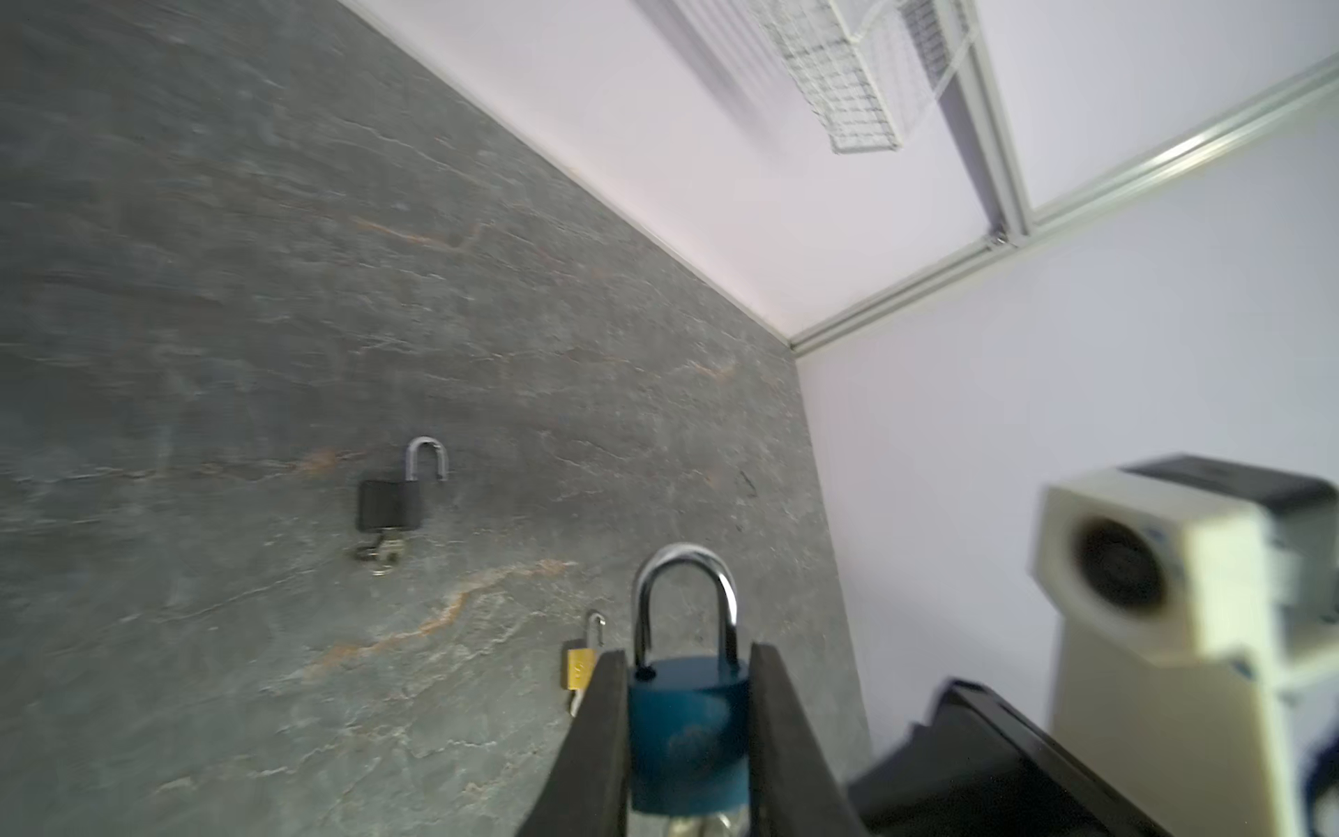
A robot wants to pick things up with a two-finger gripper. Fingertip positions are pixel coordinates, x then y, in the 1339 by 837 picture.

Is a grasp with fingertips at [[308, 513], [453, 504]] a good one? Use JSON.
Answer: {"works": true}

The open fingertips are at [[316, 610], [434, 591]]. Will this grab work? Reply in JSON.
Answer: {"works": false, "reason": "misses"}

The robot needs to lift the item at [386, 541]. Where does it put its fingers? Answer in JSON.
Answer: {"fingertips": [[335, 519], [432, 516]]}

